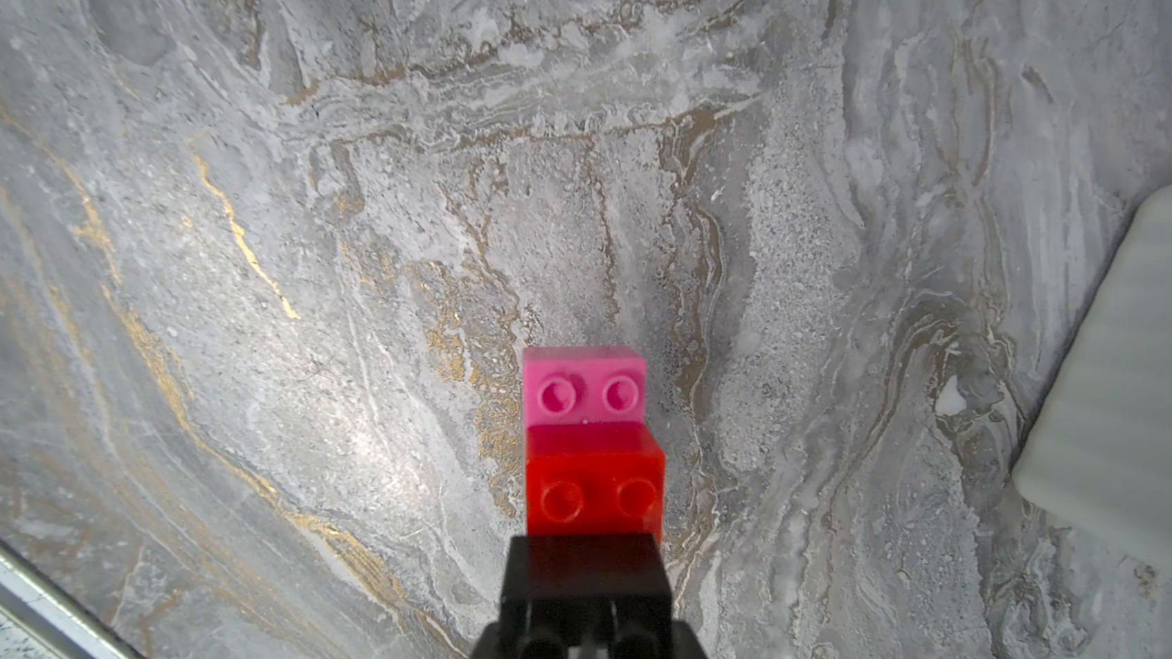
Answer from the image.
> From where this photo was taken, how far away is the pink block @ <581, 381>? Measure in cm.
10.9 cm.
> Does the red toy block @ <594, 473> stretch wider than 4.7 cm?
No.
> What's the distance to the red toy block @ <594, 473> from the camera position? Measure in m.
0.099 m from the camera.
